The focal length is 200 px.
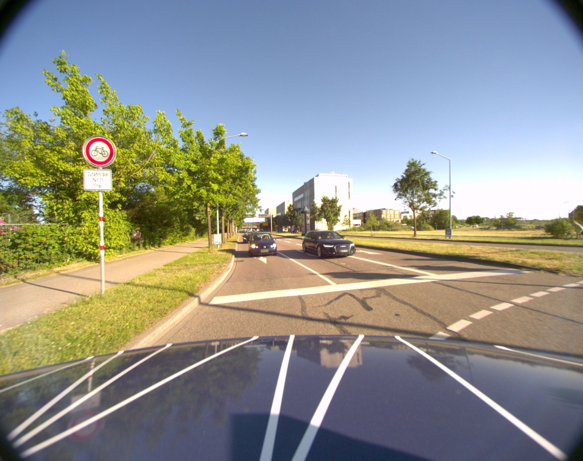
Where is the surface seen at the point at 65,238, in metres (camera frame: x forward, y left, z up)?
(8.71, 9.66, -0.23)

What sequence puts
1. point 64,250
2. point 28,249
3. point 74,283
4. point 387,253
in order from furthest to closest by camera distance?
point 387,253 > point 64,250 > point 28,249 > point 74,283

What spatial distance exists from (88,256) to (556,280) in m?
17.1

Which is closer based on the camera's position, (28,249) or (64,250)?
(28,249)

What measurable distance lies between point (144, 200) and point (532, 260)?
2126cm

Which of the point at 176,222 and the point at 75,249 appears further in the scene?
the point at 176,222

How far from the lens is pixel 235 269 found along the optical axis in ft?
31.1

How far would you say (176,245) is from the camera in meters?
21.0

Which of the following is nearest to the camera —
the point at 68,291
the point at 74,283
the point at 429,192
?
the point at 68,291

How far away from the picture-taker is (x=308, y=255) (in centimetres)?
1282

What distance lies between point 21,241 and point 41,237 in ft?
1.65

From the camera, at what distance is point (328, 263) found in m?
9.69

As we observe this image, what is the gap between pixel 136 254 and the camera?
13098 mm

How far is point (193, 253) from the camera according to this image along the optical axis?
14.2 meters

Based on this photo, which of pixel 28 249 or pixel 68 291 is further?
pixel 28 249

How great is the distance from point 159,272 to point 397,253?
38.0ft

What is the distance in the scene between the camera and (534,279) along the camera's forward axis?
5.83 metres

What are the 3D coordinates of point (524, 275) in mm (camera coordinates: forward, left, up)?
(6206, -7032, -1290)

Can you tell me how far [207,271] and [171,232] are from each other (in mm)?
13320

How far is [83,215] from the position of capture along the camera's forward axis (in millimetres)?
8783

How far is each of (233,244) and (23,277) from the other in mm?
15986

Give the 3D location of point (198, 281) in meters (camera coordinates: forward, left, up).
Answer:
(6.22, 2.85, -1.48)

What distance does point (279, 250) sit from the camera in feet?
54.7
